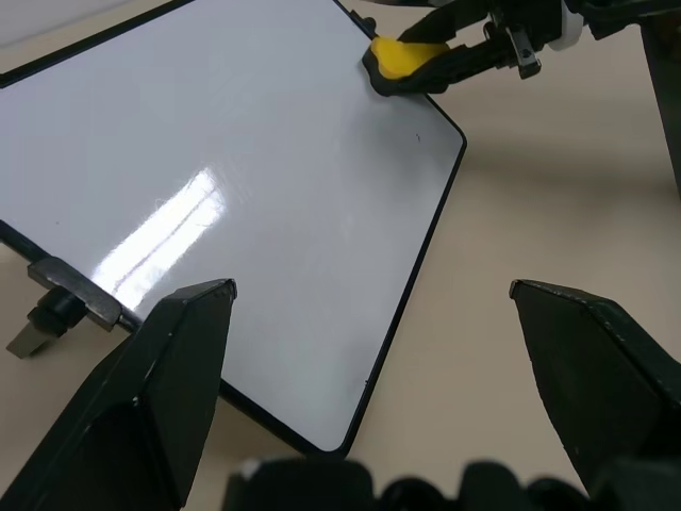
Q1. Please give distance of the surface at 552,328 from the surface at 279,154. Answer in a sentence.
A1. They're about 0.170 meters apart.

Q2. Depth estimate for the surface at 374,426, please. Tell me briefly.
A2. Depth: 0.191 meters.

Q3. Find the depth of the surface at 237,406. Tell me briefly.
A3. 0.164 meters or so.

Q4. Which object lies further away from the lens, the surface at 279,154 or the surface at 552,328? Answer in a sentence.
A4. That's the surface at 279,154.

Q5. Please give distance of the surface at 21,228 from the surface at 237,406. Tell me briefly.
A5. ~0.099 meters

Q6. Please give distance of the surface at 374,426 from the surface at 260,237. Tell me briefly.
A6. approx 0.101 meters

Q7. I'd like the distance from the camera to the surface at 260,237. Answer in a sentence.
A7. It's 0.196 meters away.

